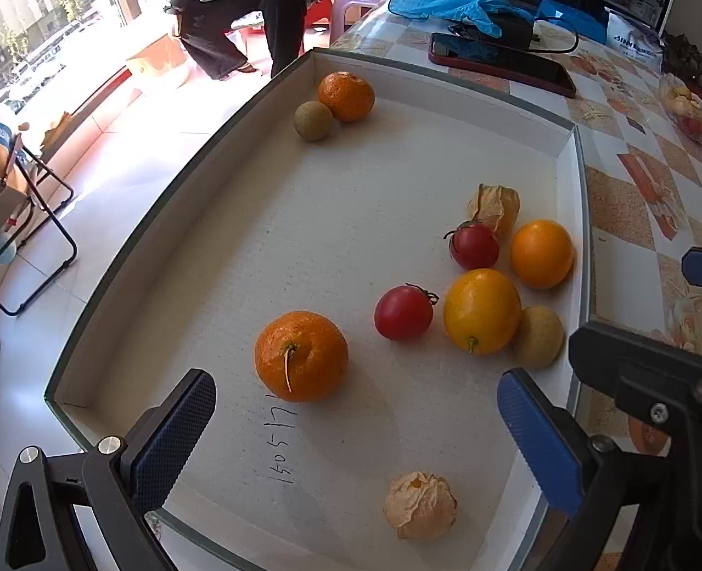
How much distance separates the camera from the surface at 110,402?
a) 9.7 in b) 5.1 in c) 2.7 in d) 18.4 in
b)
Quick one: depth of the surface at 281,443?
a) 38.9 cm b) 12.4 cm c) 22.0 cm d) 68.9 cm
b)
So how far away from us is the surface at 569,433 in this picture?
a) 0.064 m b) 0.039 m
a)
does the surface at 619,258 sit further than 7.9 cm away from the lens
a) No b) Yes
b)
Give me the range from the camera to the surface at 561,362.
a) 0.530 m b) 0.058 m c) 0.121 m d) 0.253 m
c)
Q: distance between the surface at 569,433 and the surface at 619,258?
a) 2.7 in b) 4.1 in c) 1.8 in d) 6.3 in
d)
